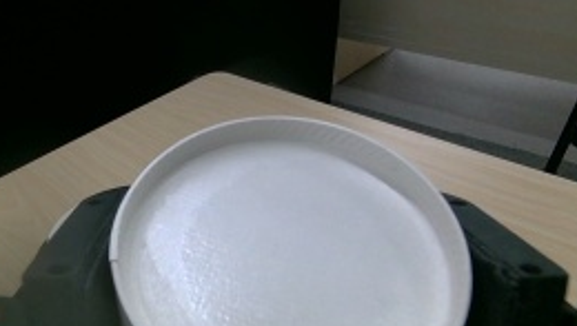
(1) what depth is the spot at pixel (x=469, y=3) at
(1) 1.63 metres
(2) 3.01 metres
Solution: 1
(2) How far is the spot at pixel (x=220, y=56) from where the picture was taken?
(1) 0.75 metres
(2) 1.22 metres
Solution: 2
(3) Is the spot at pixel (x=555, y=49) more distant from the camera than 0.6 metres?
(1) No
(2) Yes
Solution: 2
(4) How far does the spot at pixel (x=518, y=34) lie from the point of view of this shot?
(1) 0.42 metres
(2) 0.82 metres
(3) 0.22 metres
(4) 1.58 metres
Solution: 4
(5) How far is the spot at pixel (x=52, y=191) to the spot at pixel (x=555, y=49)?
(1) 0.76 metres
(2) 1.51 metres
Solution: 2
(6) camera to the spot at pixel (x=214, y=38) distance pls
(1) 2.72 metres
(2) 0.79 metres
(3) 1.20 metres
(4) 1.80 metres
Solution: 3
(7) Work out how far the spot at pixel (x=518, y=34) is from the spot at pixel (x=214, y=38).
(1) 0.95 metres
(2) 0.48 metres
Solution: 1
